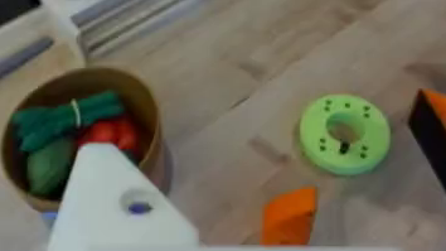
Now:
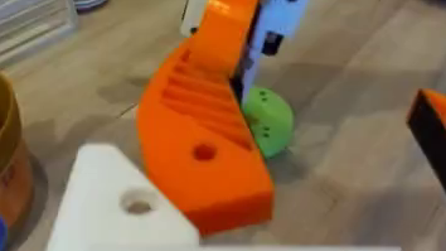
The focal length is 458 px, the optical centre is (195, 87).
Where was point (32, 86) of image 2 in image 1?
[161, 61]
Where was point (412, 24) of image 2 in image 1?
out of view
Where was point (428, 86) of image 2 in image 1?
out of view
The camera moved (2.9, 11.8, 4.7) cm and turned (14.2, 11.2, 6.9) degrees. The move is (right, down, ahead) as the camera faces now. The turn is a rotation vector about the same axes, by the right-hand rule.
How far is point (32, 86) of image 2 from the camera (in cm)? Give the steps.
In image 1: (161, 61)
Lens distortion: small
Without the rotation = (161, 61) rotated by (-14.2, -11.2, -6.9) degrees = (71, 187)
Shift in y = 187 − 86 = 101 px
Pixels from centre = 187 − 87 = 100 px
Depth = (focal length × move down − pixels from centre × move ahead) / shift = (458 × 11.8 − 100 × 4.7) / 101 = (5404.4 − 470) / 101 = 4934.4 / 101 = 48.9 cm
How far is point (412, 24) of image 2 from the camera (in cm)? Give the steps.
In image 1: out of view, so can't triangulate
Depth by eye ≈ 56.0 cm
